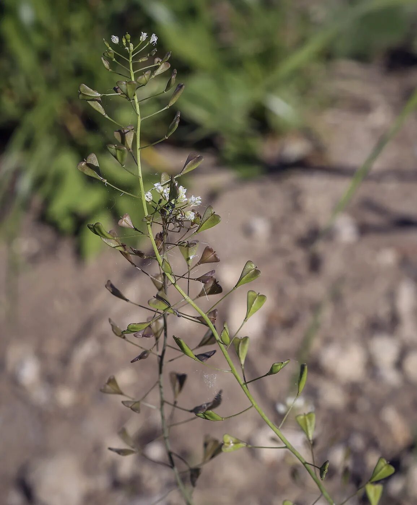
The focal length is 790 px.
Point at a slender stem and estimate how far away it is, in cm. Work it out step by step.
Position in the image: (288, 412)
Edges: (279, 427), (298, 395)
Apparent size = sqrt((298 - 279)**2 + (427 - 395)**2) = 37 px
True size ~ 1.0 cm
Distance = focal length * true size / apparent size = 790 * 1.0 / 37 = 21.4 cm
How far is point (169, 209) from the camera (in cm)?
19.3
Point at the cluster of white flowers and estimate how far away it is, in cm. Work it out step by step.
Position in the image: (178, 199)
Edges: (151, 189), (199, 204)
Apparent size = sqrt((199 - 151)**2 + (204 - 189)**2) = 50 px
True size ~ 1.2 cm
Distance = focal length * true size / apparent size = 790 * 1.2 / 50 = 19.0 cm
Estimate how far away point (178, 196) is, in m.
0.193
